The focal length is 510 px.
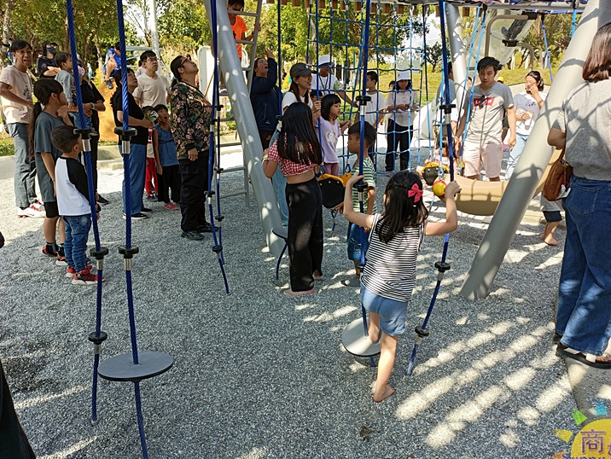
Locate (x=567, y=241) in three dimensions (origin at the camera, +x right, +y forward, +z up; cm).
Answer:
(152, 302, -7)

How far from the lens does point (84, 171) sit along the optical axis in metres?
3.85

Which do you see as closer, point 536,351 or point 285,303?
point 536,351

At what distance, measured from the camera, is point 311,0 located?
287 inches

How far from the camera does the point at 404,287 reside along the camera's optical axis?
2.58 meters

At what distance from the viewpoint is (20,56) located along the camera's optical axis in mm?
5402

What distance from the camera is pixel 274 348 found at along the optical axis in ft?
10.5

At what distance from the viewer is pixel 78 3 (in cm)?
1496

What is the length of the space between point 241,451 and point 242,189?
5.11m

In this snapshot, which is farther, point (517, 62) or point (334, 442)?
point (517, 62)

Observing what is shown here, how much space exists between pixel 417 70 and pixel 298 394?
6.84 metres

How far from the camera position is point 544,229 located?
17.5ft

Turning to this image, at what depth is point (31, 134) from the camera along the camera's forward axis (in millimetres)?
4919

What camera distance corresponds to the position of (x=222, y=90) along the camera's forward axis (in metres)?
5.56

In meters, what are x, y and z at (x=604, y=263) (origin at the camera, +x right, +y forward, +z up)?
(1.60, 2.79, -0.18)

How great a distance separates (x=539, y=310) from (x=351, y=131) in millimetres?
1903

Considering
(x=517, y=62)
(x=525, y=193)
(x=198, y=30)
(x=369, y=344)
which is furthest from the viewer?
(x=517, y=62)

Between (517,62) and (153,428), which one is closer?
(153,428)

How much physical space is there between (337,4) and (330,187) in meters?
5.59

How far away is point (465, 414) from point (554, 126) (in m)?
1.60

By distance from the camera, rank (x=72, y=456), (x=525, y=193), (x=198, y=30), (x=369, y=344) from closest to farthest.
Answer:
(x=72, y=456), (x=369, y=344), (x=525, y=193), (x=198, y=30)

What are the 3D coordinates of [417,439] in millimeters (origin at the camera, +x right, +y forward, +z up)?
(519, 2400, -974)

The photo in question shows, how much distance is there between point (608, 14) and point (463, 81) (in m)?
4.86
